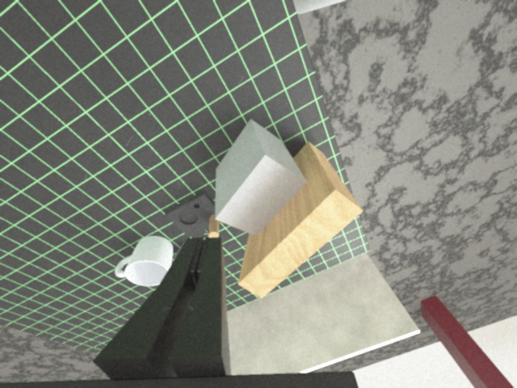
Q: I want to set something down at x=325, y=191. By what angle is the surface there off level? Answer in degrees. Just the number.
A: 74
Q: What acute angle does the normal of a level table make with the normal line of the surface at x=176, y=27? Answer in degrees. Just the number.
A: 0
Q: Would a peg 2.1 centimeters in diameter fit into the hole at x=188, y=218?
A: Yes
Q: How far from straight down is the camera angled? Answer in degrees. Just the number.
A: 36
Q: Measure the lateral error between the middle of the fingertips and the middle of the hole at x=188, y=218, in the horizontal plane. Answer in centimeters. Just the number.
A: 21.0
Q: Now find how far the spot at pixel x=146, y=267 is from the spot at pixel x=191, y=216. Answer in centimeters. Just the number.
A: 15.7
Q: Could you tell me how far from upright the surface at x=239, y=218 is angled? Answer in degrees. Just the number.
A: 90
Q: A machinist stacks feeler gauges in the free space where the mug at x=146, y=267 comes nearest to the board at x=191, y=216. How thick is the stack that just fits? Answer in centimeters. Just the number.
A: 4.7
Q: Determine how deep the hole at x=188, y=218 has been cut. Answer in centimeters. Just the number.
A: 0.7
